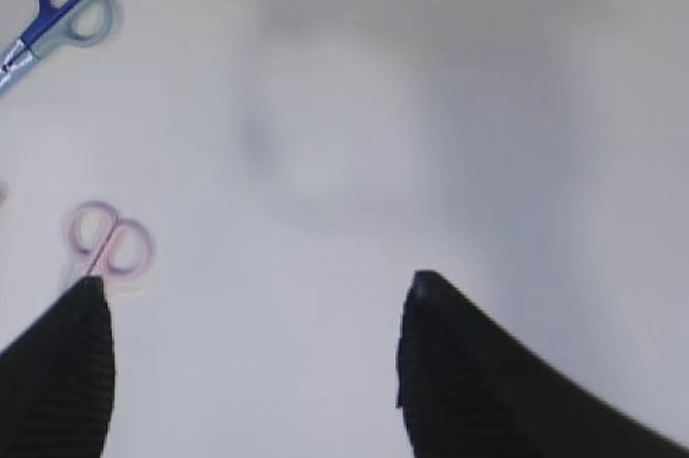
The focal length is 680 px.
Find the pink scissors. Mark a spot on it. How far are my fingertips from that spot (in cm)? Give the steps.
Where the fingertips would meet: at (251, 293), depth ≈ 12.1 cm
Pink scissors: at (95, 259), depth ≈ 39.6 cm
Forward = object depth - fingertip depth = 39.6 - 12.1 = 27.5 cm
Right of the fingertips ≈ -9.3 cm
Down from the fingertips ≈ 3.8 cm
Distance = sqrt(forward^2 + right^2 + down^2) = sqrt(27.5^2 + (-9.3)^2 + 3.8^2) = 29.3 cm
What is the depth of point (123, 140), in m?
0.397
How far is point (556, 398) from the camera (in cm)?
7.9
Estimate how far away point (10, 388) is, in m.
0.081
